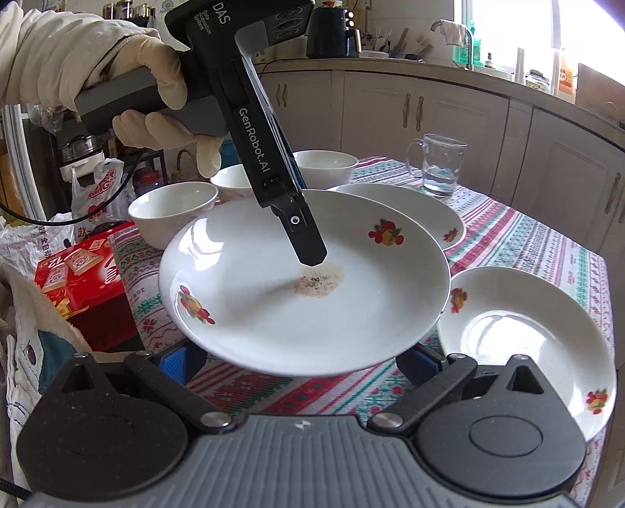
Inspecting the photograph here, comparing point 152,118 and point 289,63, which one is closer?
point 152,118

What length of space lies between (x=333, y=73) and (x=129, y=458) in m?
1.47

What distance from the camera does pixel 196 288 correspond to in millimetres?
155

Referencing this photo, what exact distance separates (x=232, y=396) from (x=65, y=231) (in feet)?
2.75

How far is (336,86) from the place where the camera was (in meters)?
1.17

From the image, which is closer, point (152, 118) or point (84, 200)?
point (152, 118)

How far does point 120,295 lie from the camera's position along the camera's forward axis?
0.43 meters

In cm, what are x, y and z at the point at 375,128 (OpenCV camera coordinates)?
(31.3, -60.6, 112.8)

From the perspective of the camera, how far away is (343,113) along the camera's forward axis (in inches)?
47.88

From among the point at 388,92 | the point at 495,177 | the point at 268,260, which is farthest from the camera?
the point at 388,92

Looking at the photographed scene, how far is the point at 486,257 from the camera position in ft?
1.00

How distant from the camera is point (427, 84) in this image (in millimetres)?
850

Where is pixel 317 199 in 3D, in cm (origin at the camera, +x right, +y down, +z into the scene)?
(1.2, -5.4, 22.3)

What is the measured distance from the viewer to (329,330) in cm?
15.3

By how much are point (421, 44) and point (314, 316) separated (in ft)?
5.56

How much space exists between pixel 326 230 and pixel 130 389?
174 millimetres

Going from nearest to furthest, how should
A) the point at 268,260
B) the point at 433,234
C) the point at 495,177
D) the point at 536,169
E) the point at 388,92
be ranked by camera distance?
the point at 268,260
the point at 433,234
the point at 536,169
the point at 495,177
the point at 388,92

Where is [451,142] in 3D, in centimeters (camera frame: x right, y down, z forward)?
(27.1, -23.0, 44.4)

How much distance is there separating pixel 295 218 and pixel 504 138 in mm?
979

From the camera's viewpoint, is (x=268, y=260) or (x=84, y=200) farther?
(x=84, y=200)

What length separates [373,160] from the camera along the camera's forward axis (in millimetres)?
612

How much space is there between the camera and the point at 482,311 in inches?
8.84

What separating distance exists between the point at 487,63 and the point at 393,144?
77.0cm
